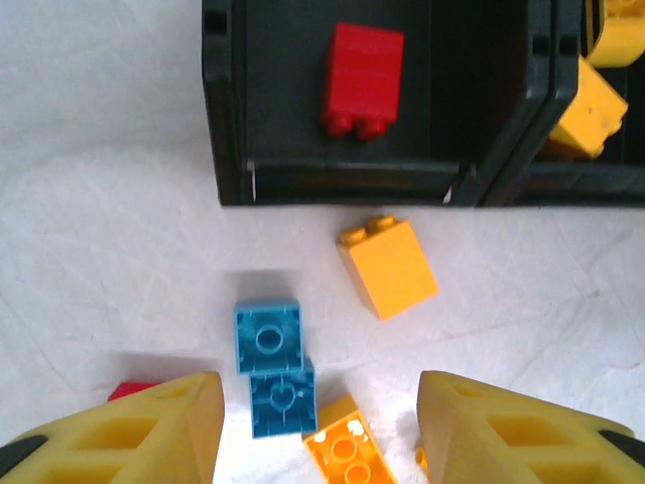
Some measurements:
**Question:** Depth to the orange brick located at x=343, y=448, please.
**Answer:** 19.8cm.

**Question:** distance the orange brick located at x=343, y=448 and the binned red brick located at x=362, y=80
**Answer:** 17.7cm.

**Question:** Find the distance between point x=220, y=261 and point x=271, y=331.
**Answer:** 4.5cm.

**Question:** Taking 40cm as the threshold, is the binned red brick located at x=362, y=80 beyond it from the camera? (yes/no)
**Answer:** No.

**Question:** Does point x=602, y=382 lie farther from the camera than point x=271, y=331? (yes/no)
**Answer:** Yes.

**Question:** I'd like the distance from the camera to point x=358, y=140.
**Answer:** 20.8cm.

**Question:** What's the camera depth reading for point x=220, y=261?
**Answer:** 20.4cm.

